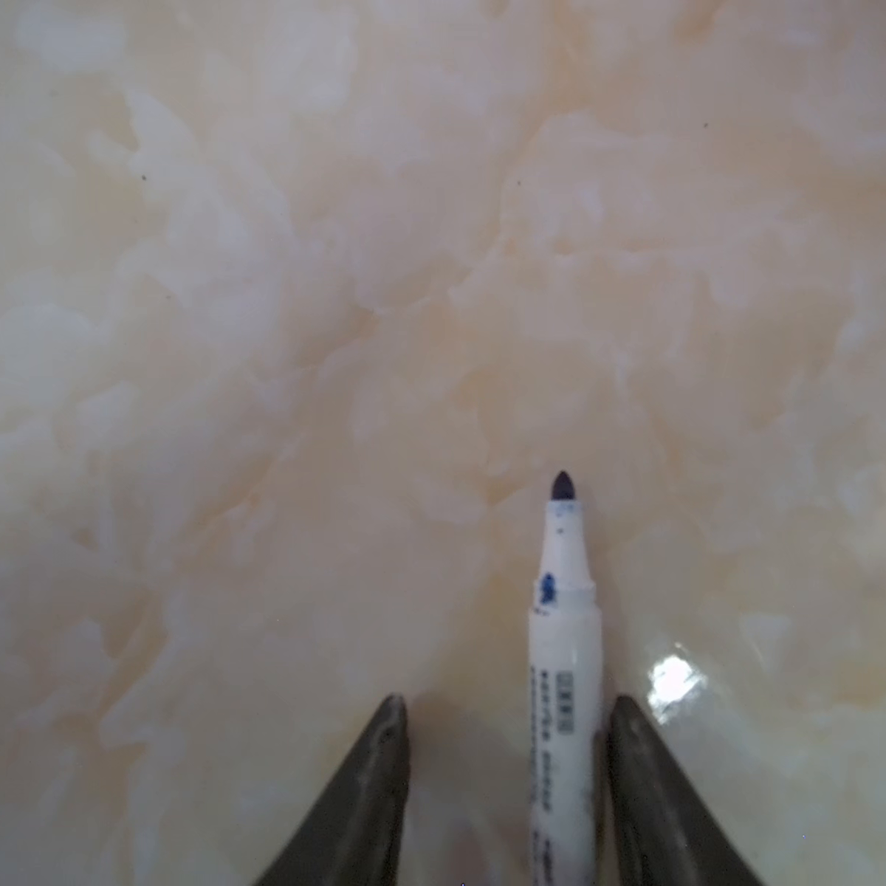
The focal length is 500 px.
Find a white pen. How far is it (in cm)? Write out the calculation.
Position in the image: (566, 632)
Endpoints: (530, 678), (602, 678)
Size in the image = 602 − 530 = 72 px
Physical size ≈ 1.2 cm
Distance from the camera = focal length × physical size / size in the image = 500 × 1.2 / 72 = 8.3 cm
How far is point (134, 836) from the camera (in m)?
0.098
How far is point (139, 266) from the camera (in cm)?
10.8
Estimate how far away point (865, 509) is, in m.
0.102
